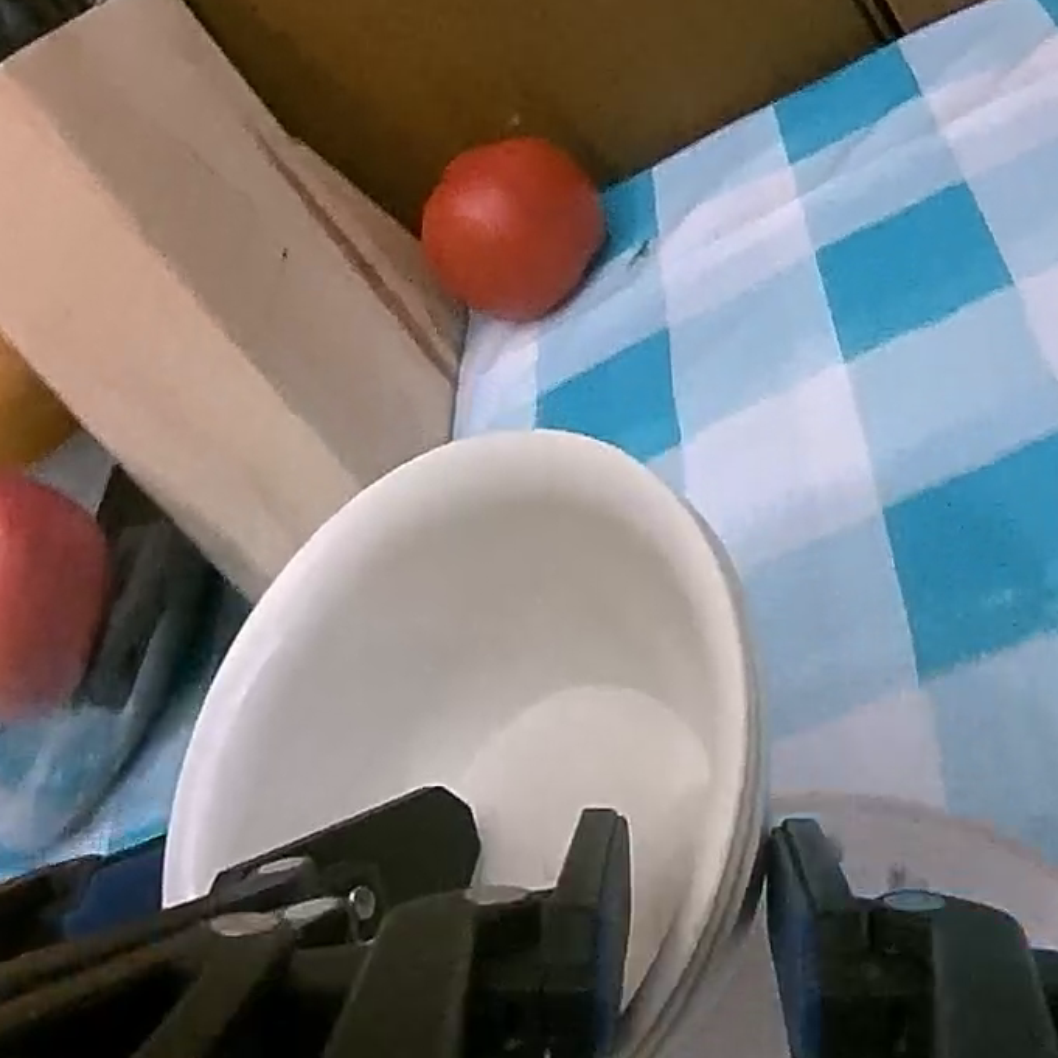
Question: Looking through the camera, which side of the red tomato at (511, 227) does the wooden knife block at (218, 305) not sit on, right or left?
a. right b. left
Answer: a

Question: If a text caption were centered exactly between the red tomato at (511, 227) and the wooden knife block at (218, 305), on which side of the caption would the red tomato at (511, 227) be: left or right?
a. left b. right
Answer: b

